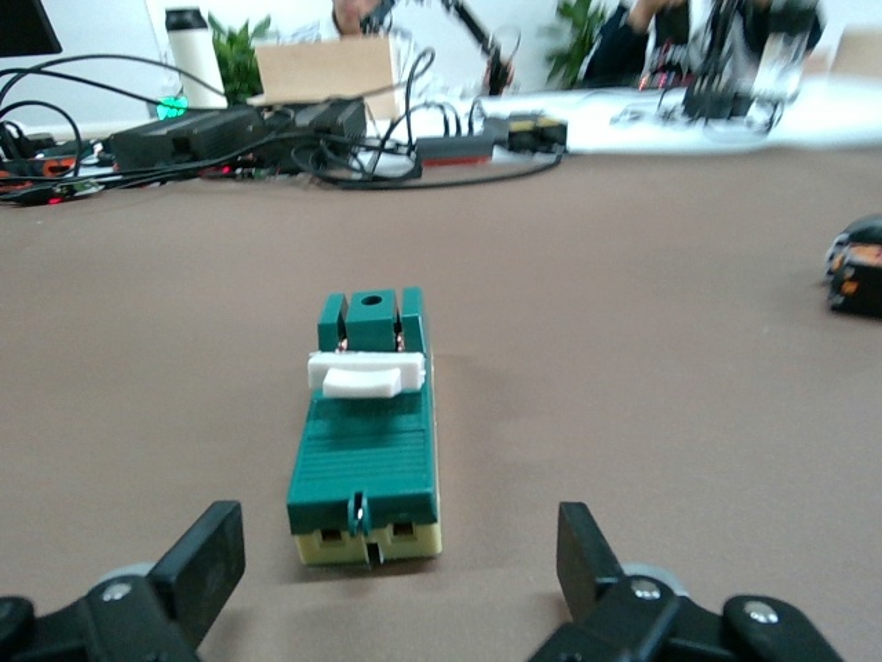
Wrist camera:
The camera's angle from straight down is 60°.
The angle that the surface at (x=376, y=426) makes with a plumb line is 87°.
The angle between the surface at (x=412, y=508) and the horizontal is 82°.
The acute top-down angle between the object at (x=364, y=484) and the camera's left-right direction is 87°.
